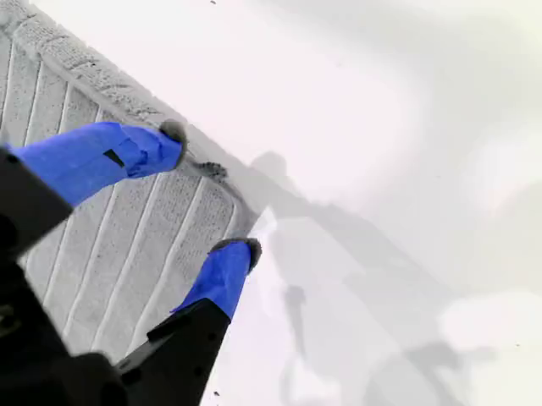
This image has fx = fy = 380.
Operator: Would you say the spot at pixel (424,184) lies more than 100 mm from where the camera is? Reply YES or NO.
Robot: YES
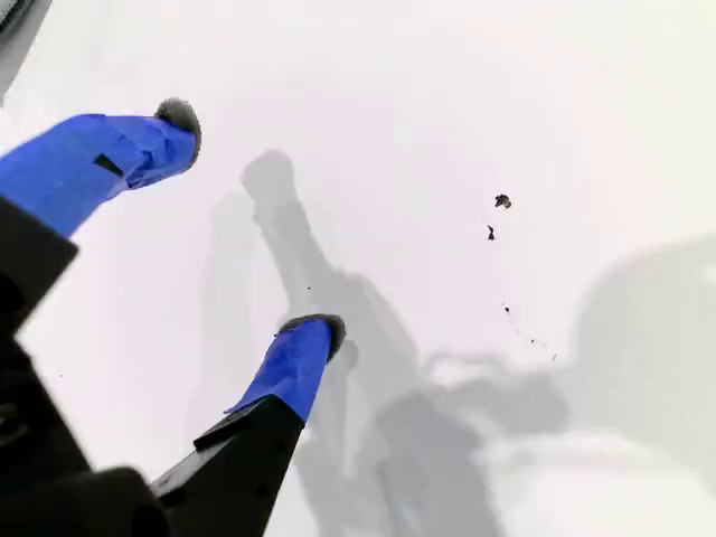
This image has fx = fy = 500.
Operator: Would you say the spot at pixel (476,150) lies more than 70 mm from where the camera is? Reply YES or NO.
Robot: YES
